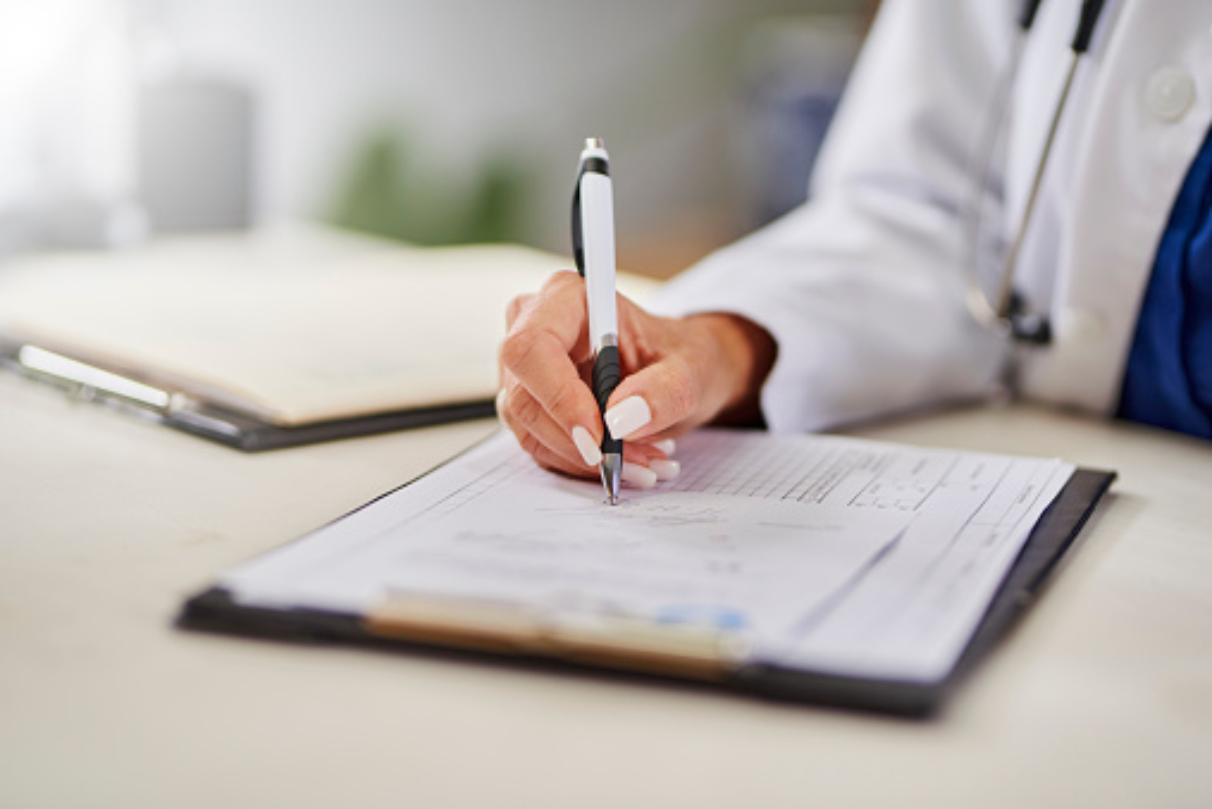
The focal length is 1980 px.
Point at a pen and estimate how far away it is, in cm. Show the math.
Location: (597, 292)
Opposite edges: (588, 139), (611, 502)
Apparent size = √((611 - 588)² + (502 - 139)²) = 364 px
Real size ≈ 14.4 cm
Depth = focal length × real size / apparent size = 1980 × 14.4 / 364 = 78.3 cm
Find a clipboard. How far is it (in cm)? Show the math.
Location: (664, 640)
Opposite edges: (184, 626), (1029, 604)
Apparent size = √((1029 - 184)² + (626 - 604)²) = 845 px
Real size ≈ 26.1 cm
Depth = focal length × real size / apparent size = 1980 × 26.1 / 845 = 61.2 cm
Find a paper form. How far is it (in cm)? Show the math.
Location: (702, 545)
Opposite edges: (223, 581), (1024, 538)
Apparent size = √((1024 - 223)² + (581 - 538)²) = 802 px
Real size ≈ 27.6 cm
Depth = focal length × real size / apparent size = 1980 × 27.6 / 802 = 68.1 cm
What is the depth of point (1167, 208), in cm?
90.9
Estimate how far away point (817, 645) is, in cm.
60.8
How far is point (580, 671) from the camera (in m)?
0.611
